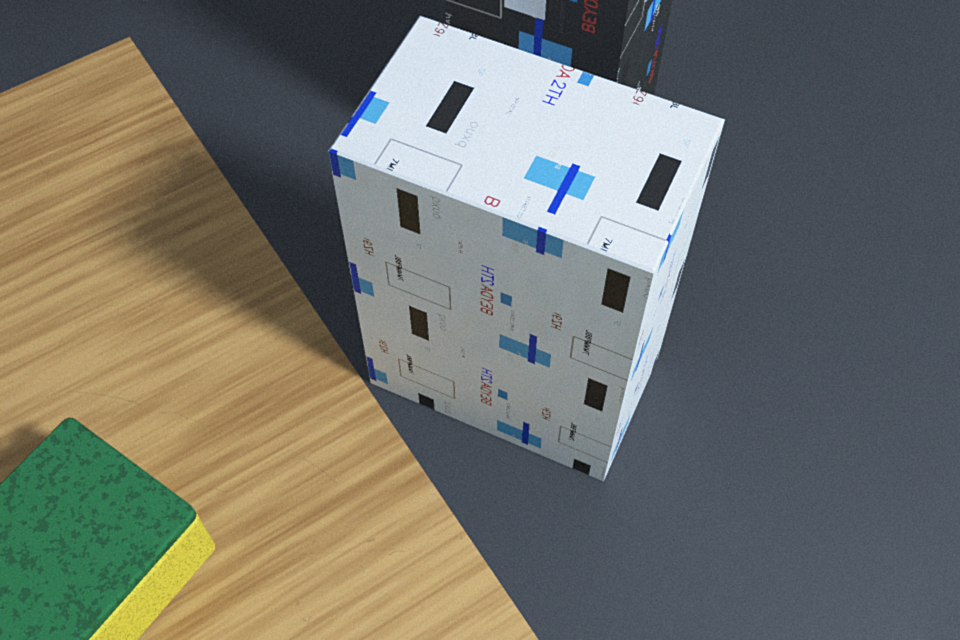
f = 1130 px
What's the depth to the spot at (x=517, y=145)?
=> 33.5 centimetres
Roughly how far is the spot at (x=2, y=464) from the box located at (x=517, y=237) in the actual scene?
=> 24.6 centimetres
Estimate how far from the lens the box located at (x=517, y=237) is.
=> 32.9 centimetres
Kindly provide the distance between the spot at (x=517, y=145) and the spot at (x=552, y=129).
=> 1.2 centimetres
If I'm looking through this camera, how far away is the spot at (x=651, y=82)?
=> 50.4 centimetres
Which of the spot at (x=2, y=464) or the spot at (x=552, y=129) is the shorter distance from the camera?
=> the spot at (x=552, y=129)
